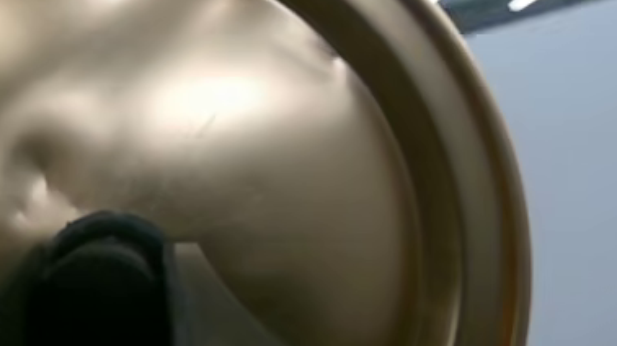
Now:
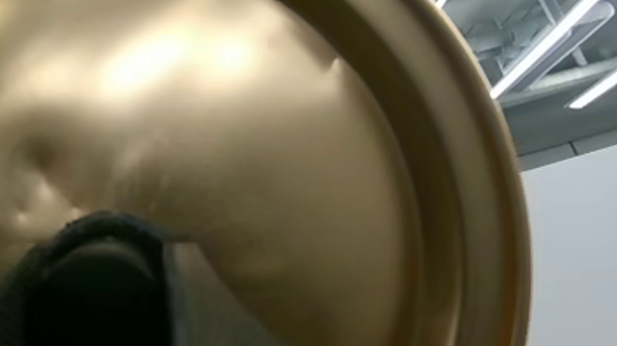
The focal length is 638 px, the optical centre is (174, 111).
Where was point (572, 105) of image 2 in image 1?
[511, 5]
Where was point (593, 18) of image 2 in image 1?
out of view
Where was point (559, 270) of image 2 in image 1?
hidden
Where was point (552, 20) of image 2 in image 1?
out of view
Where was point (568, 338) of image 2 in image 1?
hidden
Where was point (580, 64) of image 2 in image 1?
out of view
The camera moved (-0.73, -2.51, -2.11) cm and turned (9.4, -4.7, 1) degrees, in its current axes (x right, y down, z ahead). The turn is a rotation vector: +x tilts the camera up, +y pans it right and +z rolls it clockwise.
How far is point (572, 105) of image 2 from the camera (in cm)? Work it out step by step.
Same point in image 1: (511, 5)
Lens distortion: small
With the camera's turn undone = (511, 5) rotated by (-9.4, 4.7, -1) degrees = (574, 102)
Shift in y = 102 − 105 = -3 px, too small to triangulate
Depth ≈ 439.4 cm
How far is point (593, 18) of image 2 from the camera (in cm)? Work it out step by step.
Same point in image 1: out of view, so can't triangulate
Depth ≈ 356.5 cm
